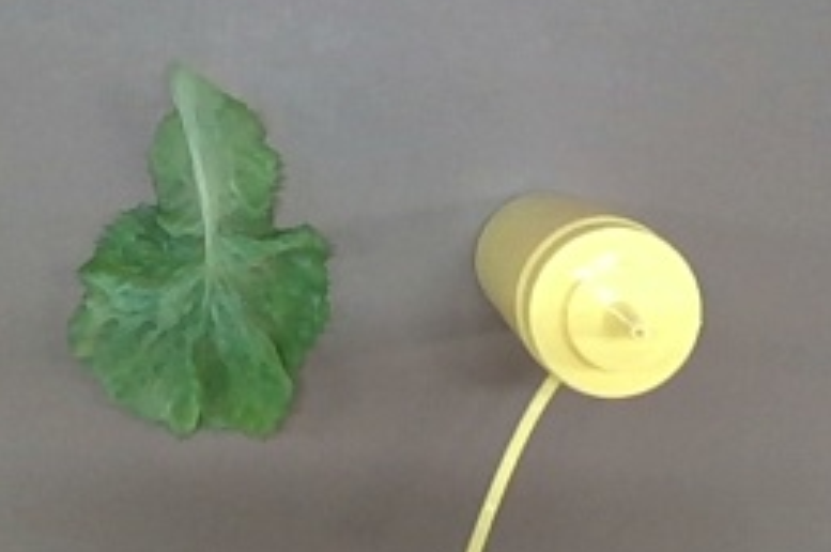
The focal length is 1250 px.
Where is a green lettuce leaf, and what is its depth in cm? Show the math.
Location: (203, 300)
Opposite edges: (146, 420), (272, 152)
Size in the image = sqrt((272 - 146)^2 + (420 - 152)^2) = 296 px
True size ≈ 14.1 cm
Distance = focal length * true size / size in the image = 1250 * 14.1 / 296 = 59.5 cm
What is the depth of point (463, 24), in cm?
59.1
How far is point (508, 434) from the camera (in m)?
0.606
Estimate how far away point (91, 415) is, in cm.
60.2
